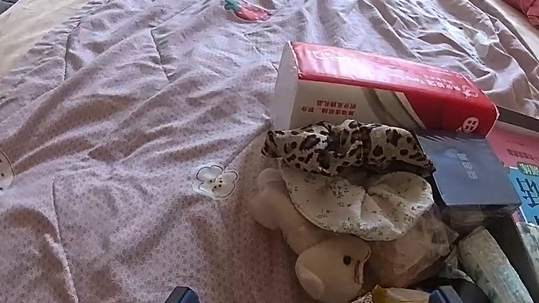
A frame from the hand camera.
<question>Would turning the camera right swing it toward or away from the white floral scrunchie near (370,204)?</question>
<answer>toward</answer>
<question>Turn the image a quarter turn counterclockwise. Which of the white floral scrunchie near (370,204) or the leopard-print scrunchie near (348,143) would then be further left?</question>
<answer>the leopard-print scrunchie</answer>
